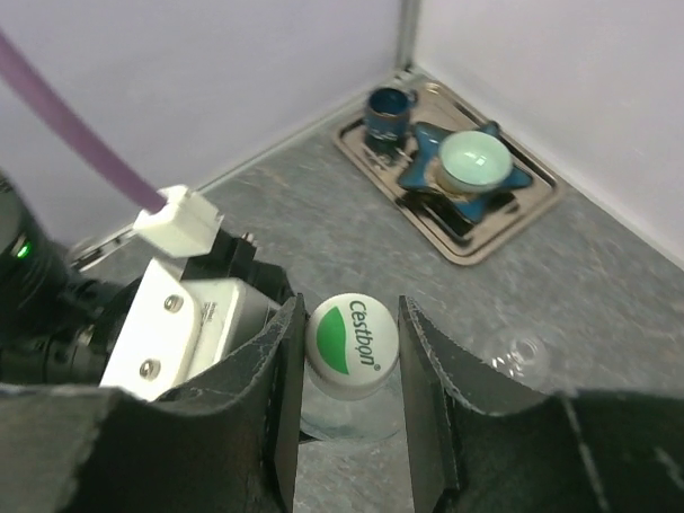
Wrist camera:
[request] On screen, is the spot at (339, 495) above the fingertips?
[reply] No
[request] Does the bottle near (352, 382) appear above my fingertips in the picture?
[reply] No
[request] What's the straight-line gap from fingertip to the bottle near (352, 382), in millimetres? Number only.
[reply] 25
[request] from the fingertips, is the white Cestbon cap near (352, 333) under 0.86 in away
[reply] Yes
